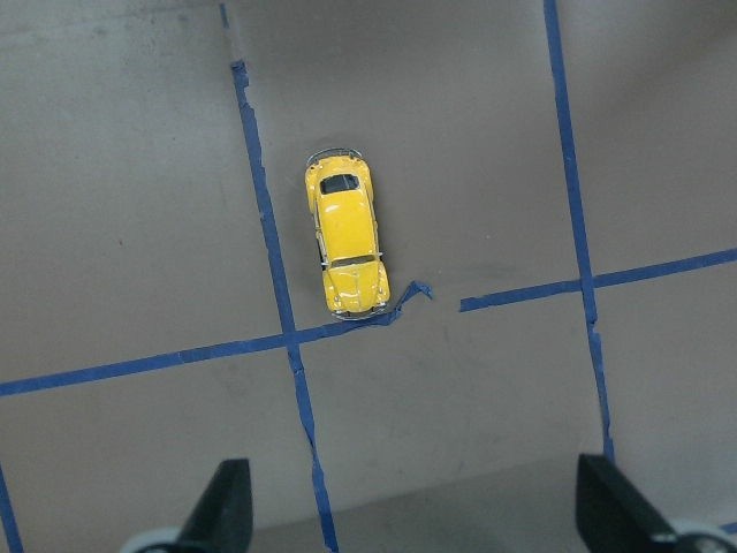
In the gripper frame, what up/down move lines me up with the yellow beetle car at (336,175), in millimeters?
109 millimeters up
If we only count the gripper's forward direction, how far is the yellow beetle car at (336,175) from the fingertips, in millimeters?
225 millimeters
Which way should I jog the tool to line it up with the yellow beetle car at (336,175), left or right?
left
